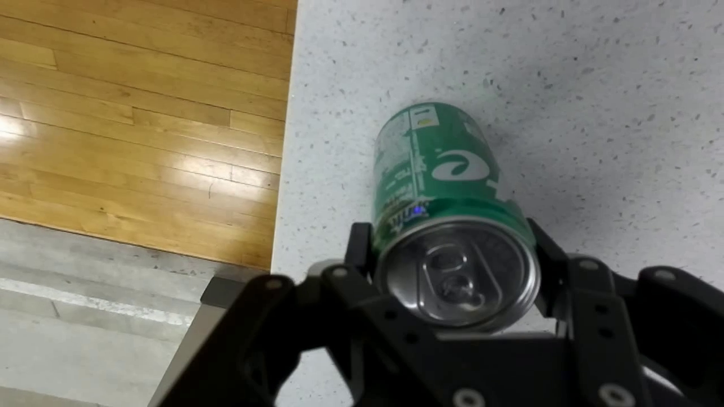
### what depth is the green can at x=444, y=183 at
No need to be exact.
It's roughly 140 millimeters from the lens.

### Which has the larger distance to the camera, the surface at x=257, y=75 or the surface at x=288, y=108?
The surface at x=257, y=75 lies farther out.

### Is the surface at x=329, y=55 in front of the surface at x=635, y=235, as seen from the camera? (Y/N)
Y.

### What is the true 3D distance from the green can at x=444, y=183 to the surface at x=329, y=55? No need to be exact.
That's roughly 98 millimeters.

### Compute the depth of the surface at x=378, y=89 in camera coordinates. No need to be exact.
Looks like 207 millimeters.

